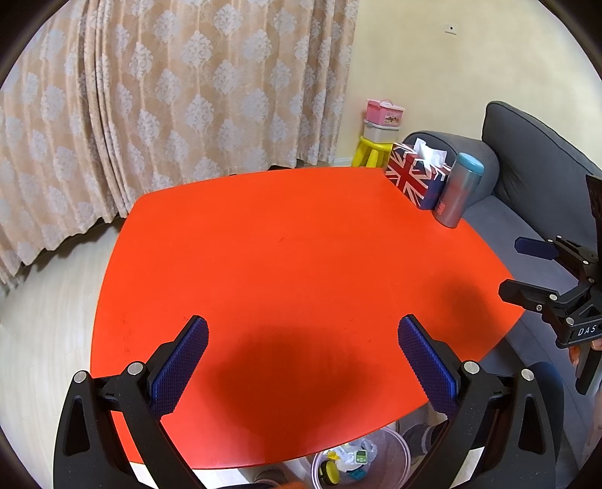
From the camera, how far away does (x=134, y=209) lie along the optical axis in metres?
0.392

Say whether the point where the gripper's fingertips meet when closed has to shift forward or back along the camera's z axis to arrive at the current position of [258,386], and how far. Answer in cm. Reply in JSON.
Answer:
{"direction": "forward", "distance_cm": 7.4}

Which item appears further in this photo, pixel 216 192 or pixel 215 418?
pixel 216 192

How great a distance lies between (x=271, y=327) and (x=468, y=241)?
438 mm

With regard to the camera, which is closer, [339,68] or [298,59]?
[298,59]

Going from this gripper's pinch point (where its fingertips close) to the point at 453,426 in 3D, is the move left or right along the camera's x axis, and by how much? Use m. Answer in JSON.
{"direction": "right", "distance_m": 0.041}

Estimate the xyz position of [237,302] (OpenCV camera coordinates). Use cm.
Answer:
(-8.2, 5.8, 27.4)

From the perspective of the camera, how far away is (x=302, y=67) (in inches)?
34.34

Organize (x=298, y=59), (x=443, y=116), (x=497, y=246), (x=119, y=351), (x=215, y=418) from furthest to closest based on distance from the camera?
(x=443, y=116)
(x=298, y=59)
(x=497, y=246)
(x=119, y=351)
(x=215, y=418)

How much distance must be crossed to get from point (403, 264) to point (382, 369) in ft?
0.587

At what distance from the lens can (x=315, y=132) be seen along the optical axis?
121.8 centimetres

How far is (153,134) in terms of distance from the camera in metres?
0.767

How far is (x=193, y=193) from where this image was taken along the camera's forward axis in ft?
1.438

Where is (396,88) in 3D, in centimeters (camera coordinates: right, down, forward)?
(62.1, -111.8, 116.3)

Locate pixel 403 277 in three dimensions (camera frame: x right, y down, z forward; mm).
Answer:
(149, 34, 324)

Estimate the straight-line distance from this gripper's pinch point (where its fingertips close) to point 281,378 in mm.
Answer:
127

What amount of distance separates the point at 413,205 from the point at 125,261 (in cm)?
58.6

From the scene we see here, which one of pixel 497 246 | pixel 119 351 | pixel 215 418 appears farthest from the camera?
pixel 497 246

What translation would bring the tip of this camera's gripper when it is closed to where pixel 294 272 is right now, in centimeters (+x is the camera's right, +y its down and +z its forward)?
(-1.3, -1.0, 18.4)

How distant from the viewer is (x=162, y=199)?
420mm

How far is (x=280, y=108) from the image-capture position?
1047 millimetres

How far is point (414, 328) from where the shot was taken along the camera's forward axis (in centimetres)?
9.1

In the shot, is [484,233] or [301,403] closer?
[301,403]

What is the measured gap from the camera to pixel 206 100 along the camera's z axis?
2.638 feet

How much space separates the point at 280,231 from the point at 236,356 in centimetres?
21.3

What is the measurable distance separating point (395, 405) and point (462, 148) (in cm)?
66.6

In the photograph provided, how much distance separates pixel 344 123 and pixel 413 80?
1.942ft
